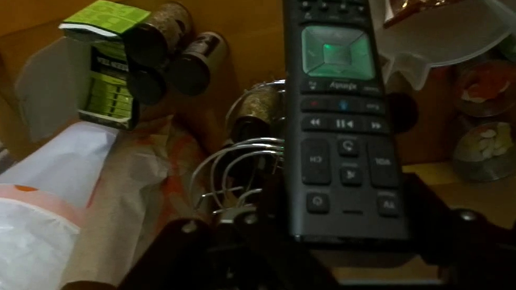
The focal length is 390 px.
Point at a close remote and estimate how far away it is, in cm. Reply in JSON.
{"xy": [341, 165], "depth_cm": 14.5}
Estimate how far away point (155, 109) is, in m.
0.581
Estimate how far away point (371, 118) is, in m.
0.157
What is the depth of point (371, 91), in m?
0.165
